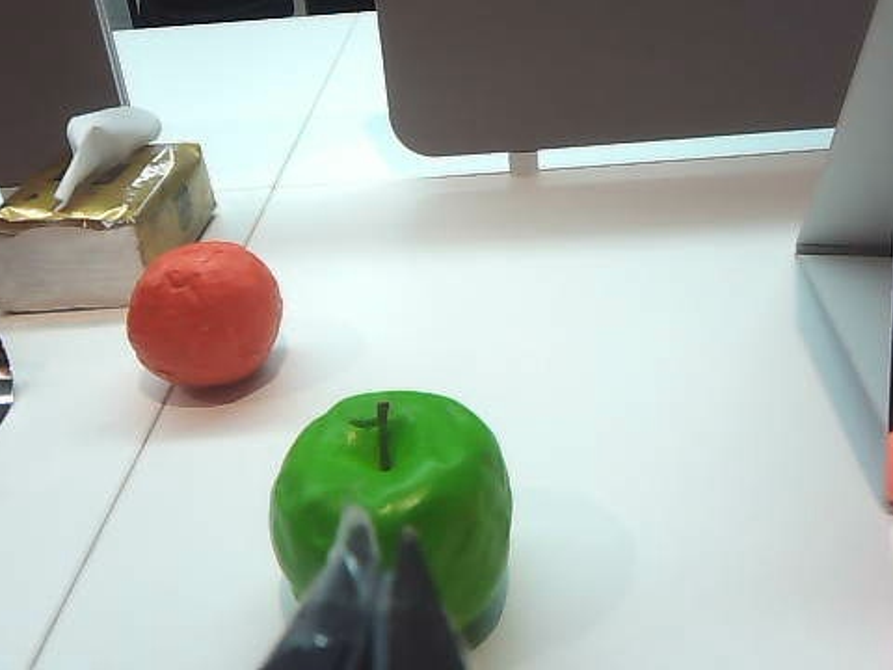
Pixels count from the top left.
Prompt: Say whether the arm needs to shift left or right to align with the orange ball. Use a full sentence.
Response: The orange ball lies to the gripper's left.

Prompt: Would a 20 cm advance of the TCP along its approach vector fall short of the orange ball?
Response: Yes

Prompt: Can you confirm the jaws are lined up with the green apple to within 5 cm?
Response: No

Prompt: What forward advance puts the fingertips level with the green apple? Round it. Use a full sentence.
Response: Projected onto the approach axis, the distance from the fingertips to the green apple comes to 13 cm.

